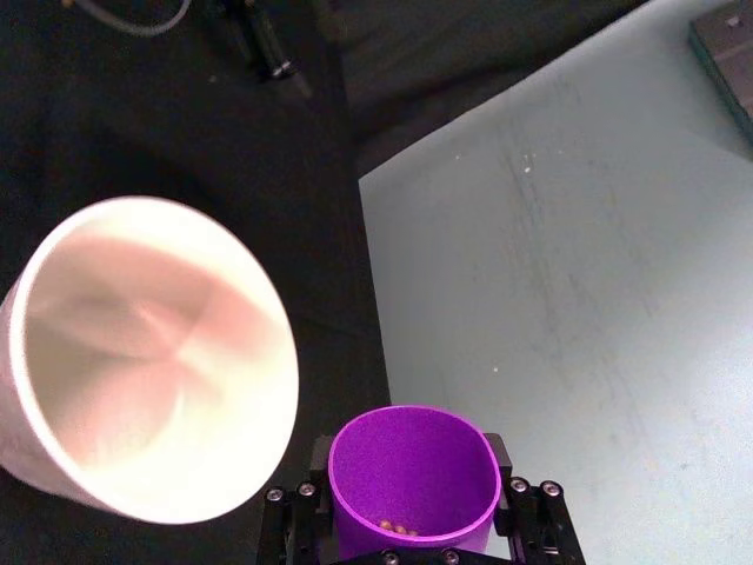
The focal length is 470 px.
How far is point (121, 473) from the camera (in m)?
0.211
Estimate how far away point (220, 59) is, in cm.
41.4
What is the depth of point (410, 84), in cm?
83.7
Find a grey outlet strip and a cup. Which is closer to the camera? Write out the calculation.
Grey outlet strip: pixel (722, 32), depth: about 67.0 cm
Cup: pixel (150, 367), depth: about 24.5 cm
Depths: 24.5 < 67.0
Answer: cup
